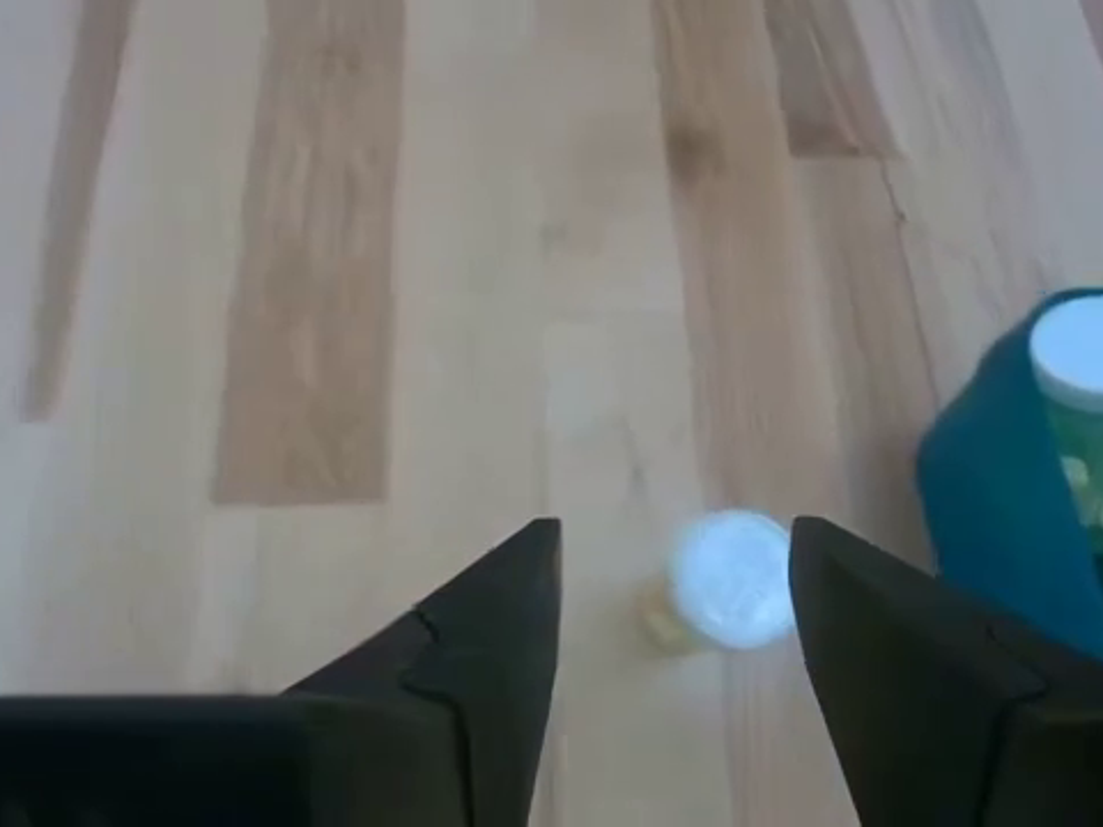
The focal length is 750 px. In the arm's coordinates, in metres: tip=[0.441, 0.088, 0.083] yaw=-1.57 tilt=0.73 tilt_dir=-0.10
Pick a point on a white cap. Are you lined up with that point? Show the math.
White cap: at (1101, 343)
Going straight down, the gripper lands at: (619, 617)
Error right in the picture ≈ 0.095 m
Error up in the picture ≈ 0.049 m
Picture right, in the arm's axes = (cos(yaw), sin(yaw)) = (cos(-1.57), sin(-1.57)) = (0.001, -1.000)
Picture up, in the arm's axes = (-sin(yaw), cos(yaw)) = (1.000, 0.001)
Move = error right × picture right + error up × picture up = 0.095 × (0.001, -1.000) + 0.049 × (1.000, 0.001) = (0.049, -0.095) m
Target = tip + move = (0.441, 0.088) + (0.049, -0.095) = (0.490, -0.007) m
Distance to move = √(0.049² + (-0.095)²) = 0.107 m
Lined up (within 0.02 m)? 0.107 ≥ 0.02, so no
